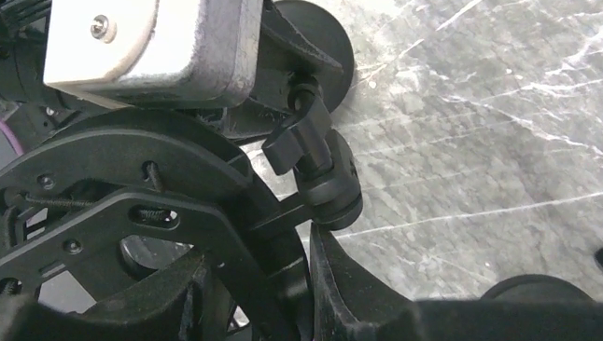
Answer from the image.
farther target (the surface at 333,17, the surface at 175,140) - the surface at 333,17
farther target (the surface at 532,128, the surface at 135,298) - the surface at 532,128
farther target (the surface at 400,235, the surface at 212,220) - the surface at 400,235
